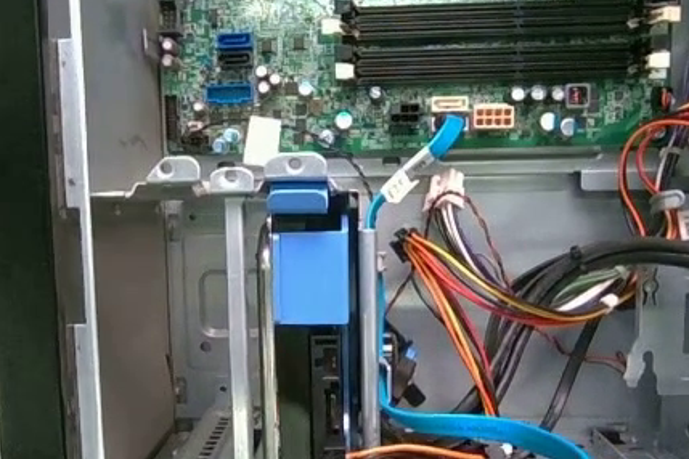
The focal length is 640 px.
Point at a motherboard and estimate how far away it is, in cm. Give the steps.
Location: (354, 5)
Edge pixels: (159, 12), (676, 12)
Span in pixels = 676 − 159 = 517 px
Physical span ≈ 24.1 cm
Depth = focal length × physical span / span in pixels = 640 × 24.1 / 517 = 29.8 cm
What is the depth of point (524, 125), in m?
0.310
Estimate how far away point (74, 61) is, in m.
0.169
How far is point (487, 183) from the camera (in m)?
0.323
